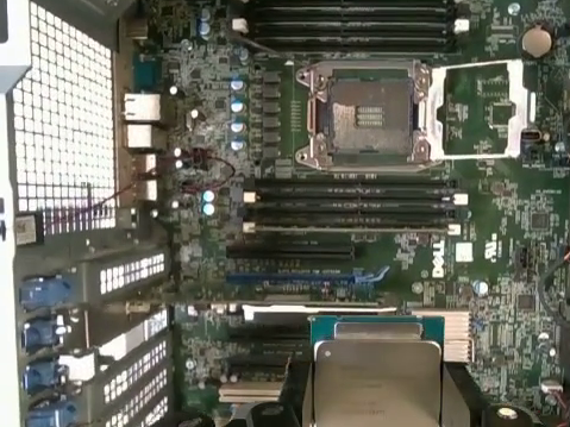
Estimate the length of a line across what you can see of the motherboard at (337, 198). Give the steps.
Physical size ≈ 28.9 cm
Edges: (161, 198), (568, 198)
Size in pixels = 568 − 161 = 407 px
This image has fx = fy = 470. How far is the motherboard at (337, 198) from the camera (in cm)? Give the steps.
Distance from the camera = focal length × physical size ÷ size in pixels = 470 × 28.9 ÷ 407 = 33.4 cm
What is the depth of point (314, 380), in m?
0.159
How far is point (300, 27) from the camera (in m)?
0.324
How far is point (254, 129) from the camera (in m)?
0.331
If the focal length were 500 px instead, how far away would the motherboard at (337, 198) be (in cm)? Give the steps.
Distance from the camera = focal length × physical size ÷ size in pixels = 500 × 28.9 ÷ 407 = 35.5 cm
